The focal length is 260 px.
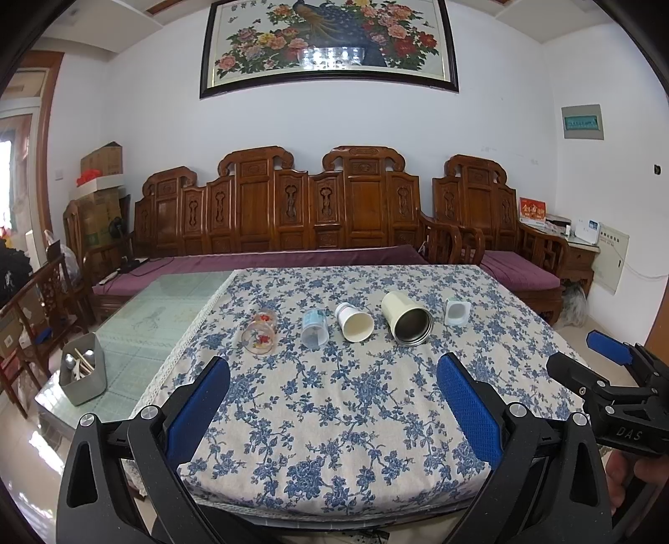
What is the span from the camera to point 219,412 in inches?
14.18

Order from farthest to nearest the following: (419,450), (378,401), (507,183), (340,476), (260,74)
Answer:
1. (507,183)
2. (260,74)
3. (378,401)
4. (419,450)
5. (340,476)

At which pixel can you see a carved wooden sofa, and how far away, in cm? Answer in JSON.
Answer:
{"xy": [317, 218], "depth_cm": 155.8}

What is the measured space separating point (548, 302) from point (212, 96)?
251.6 centimetres

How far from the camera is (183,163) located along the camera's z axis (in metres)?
1.486

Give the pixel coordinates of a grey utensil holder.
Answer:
(82, 374)

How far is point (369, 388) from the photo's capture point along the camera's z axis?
0.422 meters

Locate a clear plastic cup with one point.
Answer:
(314, 329)

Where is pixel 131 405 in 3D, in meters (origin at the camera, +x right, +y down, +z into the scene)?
(-0.387, 0.231, 0.336)

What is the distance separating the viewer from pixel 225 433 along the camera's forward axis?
324 mm

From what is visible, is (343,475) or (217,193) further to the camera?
(217,193)

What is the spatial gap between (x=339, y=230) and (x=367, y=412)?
129.9 centimetres

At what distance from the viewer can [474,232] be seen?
1042 mm

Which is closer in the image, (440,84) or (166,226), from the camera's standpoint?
(440,84)

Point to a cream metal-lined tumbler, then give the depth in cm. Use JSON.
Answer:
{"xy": [407, 317], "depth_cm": 53.3}

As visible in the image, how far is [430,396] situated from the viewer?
15.42 inches

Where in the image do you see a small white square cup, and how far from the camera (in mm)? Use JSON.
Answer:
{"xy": [456, 312], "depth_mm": 579}

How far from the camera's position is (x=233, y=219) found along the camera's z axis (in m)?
1.555

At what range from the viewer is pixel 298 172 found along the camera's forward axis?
4.933ft

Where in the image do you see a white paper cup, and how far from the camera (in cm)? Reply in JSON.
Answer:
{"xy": [354, 322], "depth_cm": 53.5}

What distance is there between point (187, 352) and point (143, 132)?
78.90 inches

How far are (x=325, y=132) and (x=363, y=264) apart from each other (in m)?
0.907

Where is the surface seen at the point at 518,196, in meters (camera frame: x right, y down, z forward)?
(1.403, -0.672, 1.499)
